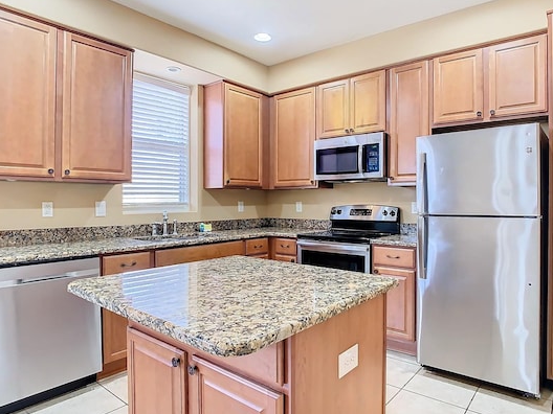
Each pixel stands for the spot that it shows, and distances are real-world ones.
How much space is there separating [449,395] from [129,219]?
8.98ft

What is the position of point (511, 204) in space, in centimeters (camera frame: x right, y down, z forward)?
(145, -2, 220)

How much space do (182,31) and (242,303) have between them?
284cm

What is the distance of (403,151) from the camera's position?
10.2ft

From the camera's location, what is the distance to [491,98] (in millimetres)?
2630

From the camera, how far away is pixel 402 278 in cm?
282

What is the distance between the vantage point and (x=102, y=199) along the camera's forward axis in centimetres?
305

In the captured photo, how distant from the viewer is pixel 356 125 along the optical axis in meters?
3.41

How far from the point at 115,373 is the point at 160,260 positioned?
32.2 inches

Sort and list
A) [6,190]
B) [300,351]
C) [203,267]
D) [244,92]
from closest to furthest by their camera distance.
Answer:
[300,351] → [203,267] → [6,190] → [244,92]

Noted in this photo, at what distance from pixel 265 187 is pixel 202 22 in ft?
5.66

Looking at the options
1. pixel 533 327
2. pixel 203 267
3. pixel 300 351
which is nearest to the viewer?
pixel 300 351

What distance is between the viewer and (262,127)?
4.02m

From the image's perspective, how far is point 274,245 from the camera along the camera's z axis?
362 cm

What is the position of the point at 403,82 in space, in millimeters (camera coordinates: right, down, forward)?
(1089, -1069, 3091)

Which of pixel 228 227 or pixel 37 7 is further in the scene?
pixel 228 227

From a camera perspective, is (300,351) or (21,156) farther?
(21,156)

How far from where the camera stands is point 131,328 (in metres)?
1.51

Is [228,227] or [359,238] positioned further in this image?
[228,227]

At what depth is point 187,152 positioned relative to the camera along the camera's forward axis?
3.83 m

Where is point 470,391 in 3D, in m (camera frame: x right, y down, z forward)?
(1.25, 1.19, 2.34)

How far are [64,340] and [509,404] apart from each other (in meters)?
2.71

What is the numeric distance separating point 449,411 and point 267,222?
279cm
